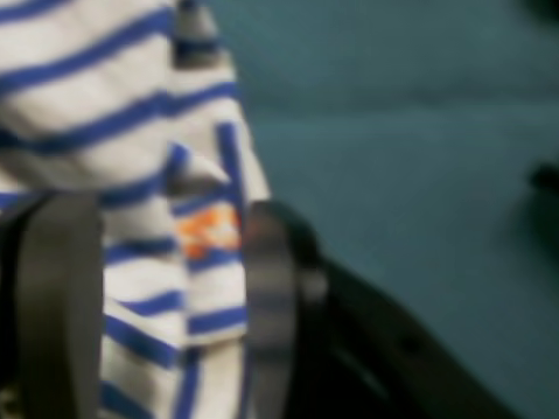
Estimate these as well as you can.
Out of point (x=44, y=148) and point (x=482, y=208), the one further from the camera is point (x=482, y=208).
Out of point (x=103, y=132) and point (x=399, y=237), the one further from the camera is point (x=399, y=237).
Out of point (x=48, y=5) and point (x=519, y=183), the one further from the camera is point (x=519, y=183).
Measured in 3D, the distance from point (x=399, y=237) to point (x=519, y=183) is 37 millimetres.
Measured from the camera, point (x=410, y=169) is 197 millimetres away.
